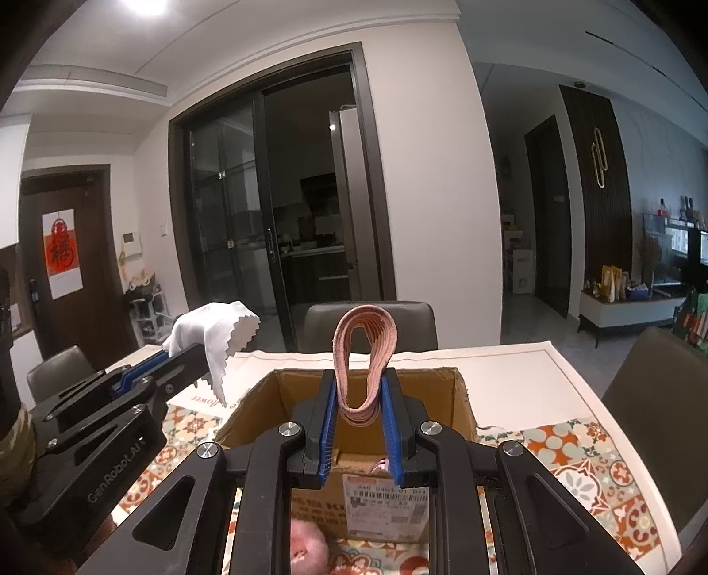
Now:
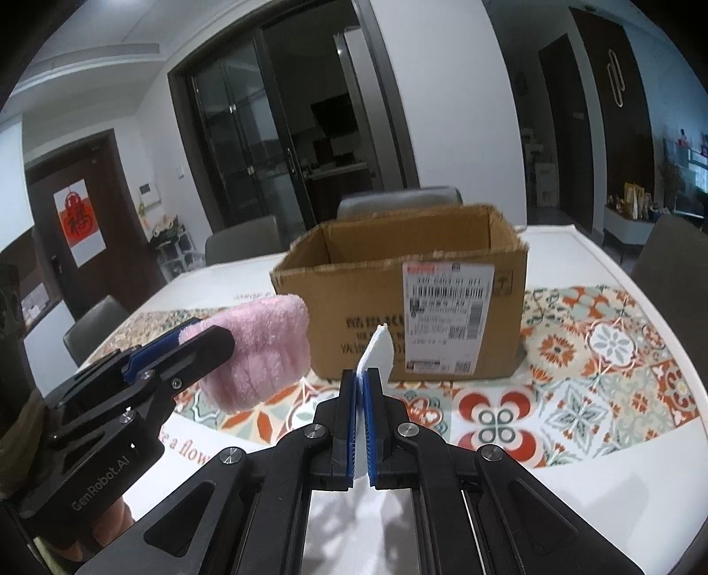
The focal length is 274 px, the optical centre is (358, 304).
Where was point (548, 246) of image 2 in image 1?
[519, 367]
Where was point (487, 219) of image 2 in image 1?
[452, 383]
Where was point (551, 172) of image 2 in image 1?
[529, 260]
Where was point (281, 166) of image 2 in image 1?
[260, 245]
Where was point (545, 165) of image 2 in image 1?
[523, 252]
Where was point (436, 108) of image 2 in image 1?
[420, 201]
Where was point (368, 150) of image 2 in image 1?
[348, 234]
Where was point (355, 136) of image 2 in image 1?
[338, 217]
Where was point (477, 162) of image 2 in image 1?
[455, 260]
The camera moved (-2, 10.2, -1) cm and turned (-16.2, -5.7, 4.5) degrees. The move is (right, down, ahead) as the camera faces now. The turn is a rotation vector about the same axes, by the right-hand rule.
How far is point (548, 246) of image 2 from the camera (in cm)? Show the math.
In image 1: (519, 367)
Lens distortion: too large to triangulate
Depth ~ 46.9 cm
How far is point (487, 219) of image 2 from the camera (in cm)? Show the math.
In image 1: (452, 383)
Lens distortion: too large to triangulate
Depth ~ 29.5 cm
